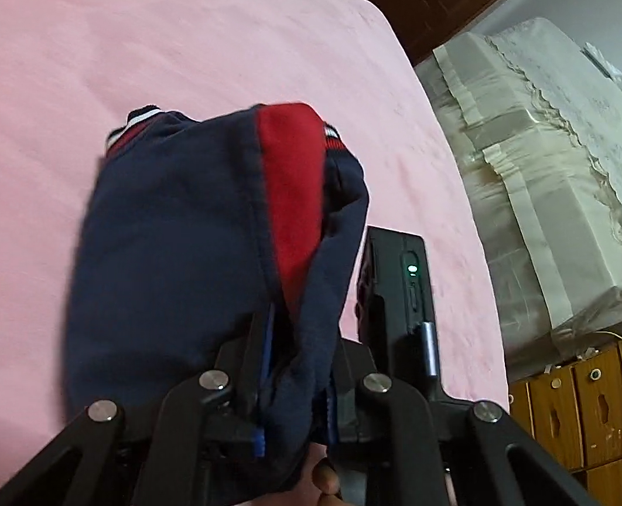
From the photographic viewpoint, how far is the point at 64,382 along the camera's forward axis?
0.151 m

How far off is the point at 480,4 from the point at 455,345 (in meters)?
2.615

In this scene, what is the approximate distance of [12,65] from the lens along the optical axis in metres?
0.183

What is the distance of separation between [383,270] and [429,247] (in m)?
0.337

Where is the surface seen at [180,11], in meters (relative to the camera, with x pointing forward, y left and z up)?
(0.356, 0.162, 0.300)

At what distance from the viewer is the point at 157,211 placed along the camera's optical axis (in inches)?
5.96

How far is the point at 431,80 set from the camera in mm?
1487

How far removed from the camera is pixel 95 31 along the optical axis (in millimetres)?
256

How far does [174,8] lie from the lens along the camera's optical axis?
352mm

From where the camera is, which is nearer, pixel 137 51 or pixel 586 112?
pixel 137 51

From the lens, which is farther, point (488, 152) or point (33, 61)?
point (488, 152)

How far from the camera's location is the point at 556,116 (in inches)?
40.90

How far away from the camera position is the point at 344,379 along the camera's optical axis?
0.086 m

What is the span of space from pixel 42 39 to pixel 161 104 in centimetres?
13.8

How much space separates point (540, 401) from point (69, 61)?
4.113 feet

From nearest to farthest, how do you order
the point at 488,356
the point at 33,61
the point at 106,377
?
the point at 106,377 < the point at 33,61 < the point at 488,356

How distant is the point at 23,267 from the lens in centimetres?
15.7

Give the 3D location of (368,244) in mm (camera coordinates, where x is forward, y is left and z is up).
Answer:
(167, -27, 4)

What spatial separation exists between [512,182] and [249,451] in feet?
3.968

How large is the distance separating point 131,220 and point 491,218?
1.131 m

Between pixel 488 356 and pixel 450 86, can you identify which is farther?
pixel 450 86

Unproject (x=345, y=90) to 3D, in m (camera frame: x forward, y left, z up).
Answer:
(0.539, -0.059, 0.260)

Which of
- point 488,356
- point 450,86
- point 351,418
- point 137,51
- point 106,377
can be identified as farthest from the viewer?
point 450,86
